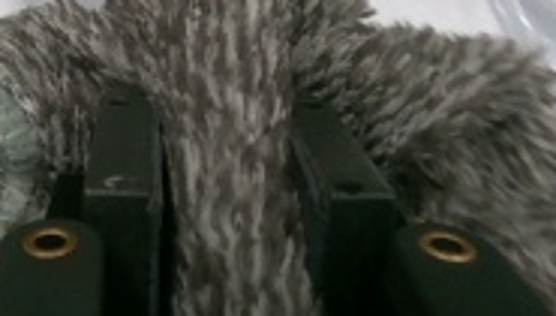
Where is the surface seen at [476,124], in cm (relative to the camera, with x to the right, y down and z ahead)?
(2.7, -0.5, 10.0)

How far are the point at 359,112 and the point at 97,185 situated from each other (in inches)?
1.73

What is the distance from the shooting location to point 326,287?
0.076m

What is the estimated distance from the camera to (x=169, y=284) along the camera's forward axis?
78 mm

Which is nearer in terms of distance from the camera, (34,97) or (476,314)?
(476,314)

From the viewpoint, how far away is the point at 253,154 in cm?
8.4

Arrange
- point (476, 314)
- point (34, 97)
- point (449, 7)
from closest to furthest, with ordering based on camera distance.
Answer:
point (476, 314) → point (34, 97) → point (449, 7)

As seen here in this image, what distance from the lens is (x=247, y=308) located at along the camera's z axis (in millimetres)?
73

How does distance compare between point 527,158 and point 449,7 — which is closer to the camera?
point 527,158

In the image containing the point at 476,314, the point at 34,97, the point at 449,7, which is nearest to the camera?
the point at 476,314

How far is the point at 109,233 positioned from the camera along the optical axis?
7.1 centimetres

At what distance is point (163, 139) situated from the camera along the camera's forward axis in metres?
0.089

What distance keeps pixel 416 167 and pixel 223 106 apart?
0.032 metres

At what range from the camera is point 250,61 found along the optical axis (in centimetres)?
9.2

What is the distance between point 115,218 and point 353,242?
0.026 m

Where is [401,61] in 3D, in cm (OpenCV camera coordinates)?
(1.8, -1.4, 10.1)

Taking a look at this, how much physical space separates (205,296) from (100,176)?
1.8cm

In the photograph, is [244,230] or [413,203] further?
[413,203]

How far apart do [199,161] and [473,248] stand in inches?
1.27

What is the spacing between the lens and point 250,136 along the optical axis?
85mm

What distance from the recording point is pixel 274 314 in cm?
7.3

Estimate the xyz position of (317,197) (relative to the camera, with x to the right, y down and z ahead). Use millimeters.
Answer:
(4, 4, 77)
